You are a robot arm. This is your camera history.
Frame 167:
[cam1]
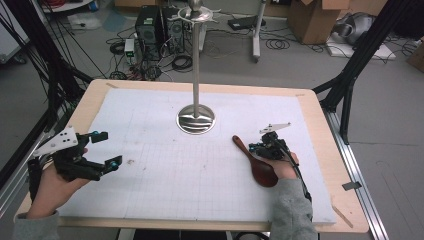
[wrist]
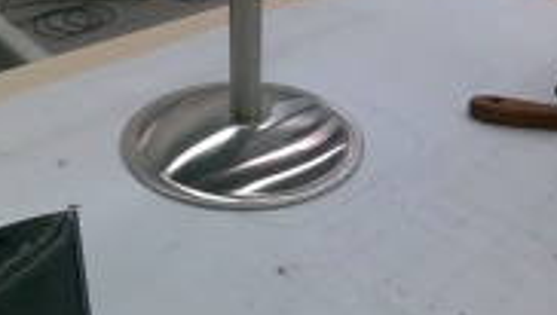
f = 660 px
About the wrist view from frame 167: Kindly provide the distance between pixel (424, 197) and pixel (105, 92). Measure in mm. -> 231 mm
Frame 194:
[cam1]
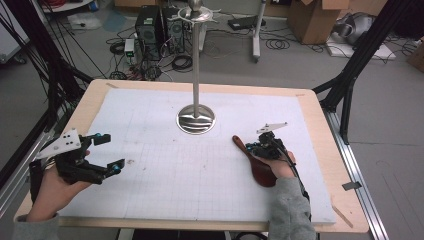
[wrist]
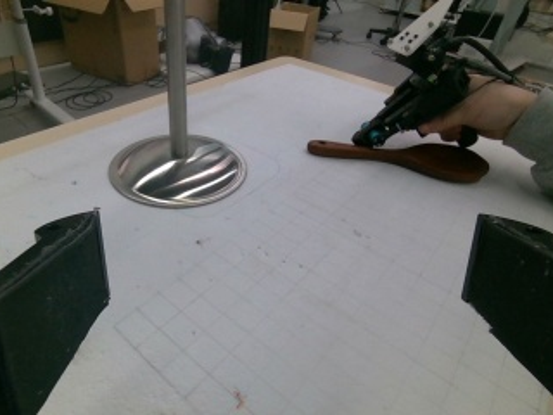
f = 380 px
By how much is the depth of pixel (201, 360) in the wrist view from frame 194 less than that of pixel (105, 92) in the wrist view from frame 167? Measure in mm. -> 235 mm
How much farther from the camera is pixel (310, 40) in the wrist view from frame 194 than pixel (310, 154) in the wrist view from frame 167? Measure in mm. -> 2271 mm
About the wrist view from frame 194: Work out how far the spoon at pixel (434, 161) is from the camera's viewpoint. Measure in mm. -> 460 mm
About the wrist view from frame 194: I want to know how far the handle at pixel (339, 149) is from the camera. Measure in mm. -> 460 mm
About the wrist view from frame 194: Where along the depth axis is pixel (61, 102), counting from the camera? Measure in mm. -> 1796 mm
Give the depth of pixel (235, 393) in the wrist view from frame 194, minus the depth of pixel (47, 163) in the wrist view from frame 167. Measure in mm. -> -173 mm
